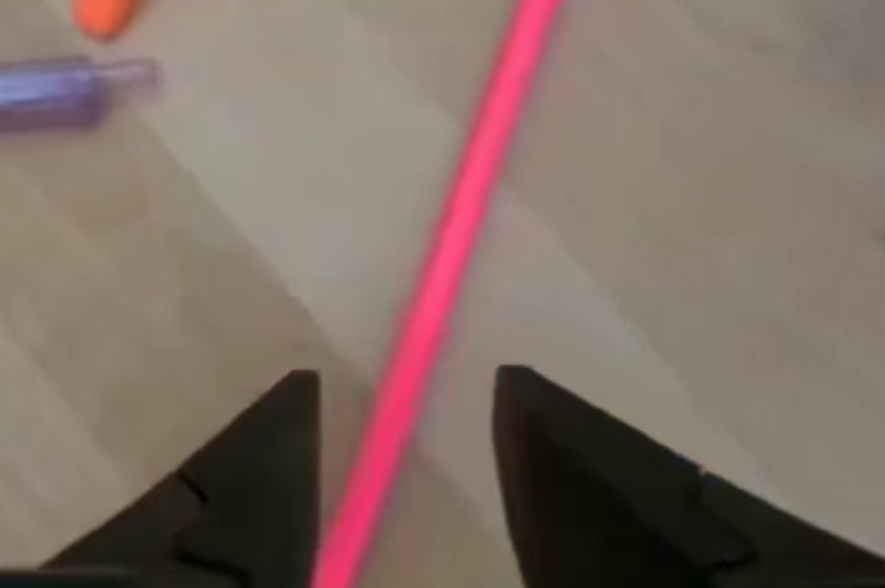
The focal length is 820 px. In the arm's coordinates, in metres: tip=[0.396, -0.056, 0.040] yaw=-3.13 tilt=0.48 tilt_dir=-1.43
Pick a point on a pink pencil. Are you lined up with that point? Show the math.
Pink pencil: at (419, 340)
Going straight down, the gripper lands at: (398, 387)
Gap right in the image ≈ 0.004 m
Gap up in the image ≈ 0.010 m
Image right, in the arm's axes = (cos(yaw), sin(yaw)) = (cos(-3.13), sin(-3.13)) = (-1.000, -0.012)
Image up, in the arm's axes = (-sin(yaw), cos(yaw)) = (0.012, -1.000)
Move = gap right × image right + gap up × image up = 0.004 × (-1.000, -0.012) + 0.010 × (0.012, -1.000) = (-0.004, -0.010) m
Target = tip + move = (0.396, -0.056) + (-0.004, -0.010) = (0.392, -0.066) m
Length of the move = √((-0.004)² + (-0.010)²) = 0.011 m
Lined up (within 0.02 m)? 0.011 < 0.02, so yes
